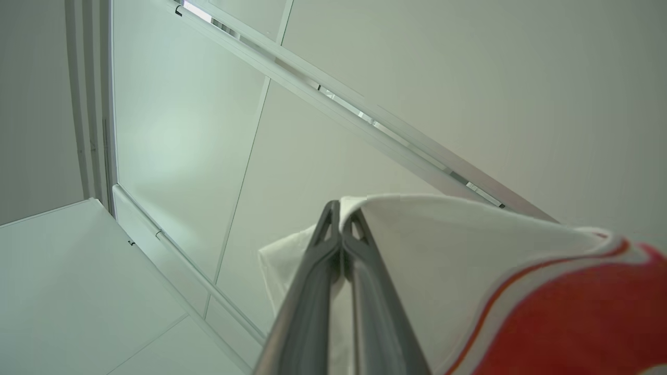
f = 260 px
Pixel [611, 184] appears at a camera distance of 38.7 centimetres.
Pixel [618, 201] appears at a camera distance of 38.9 centimetres.
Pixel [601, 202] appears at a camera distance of 40.1 centimetres.
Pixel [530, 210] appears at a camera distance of 45.4 centimetres.
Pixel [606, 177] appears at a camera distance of 38.8 centimetres.
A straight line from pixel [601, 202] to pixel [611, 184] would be 3.3 centimetres long.
